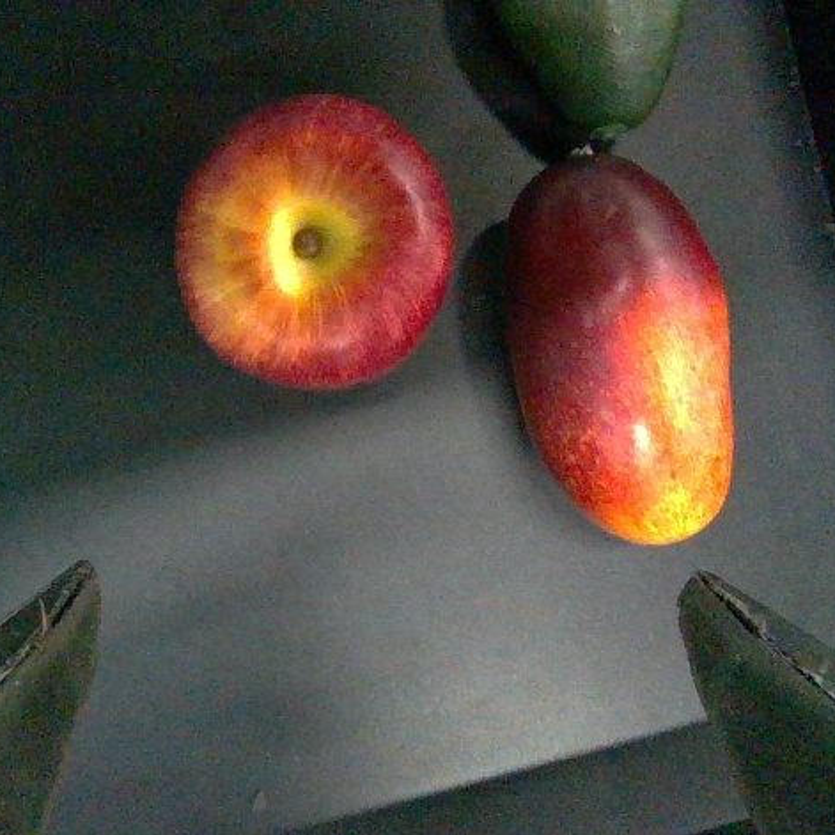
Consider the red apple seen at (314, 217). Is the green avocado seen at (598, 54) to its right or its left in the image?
Right
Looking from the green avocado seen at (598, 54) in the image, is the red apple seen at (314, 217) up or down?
Down
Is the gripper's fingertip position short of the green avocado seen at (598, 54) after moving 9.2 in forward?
Nope
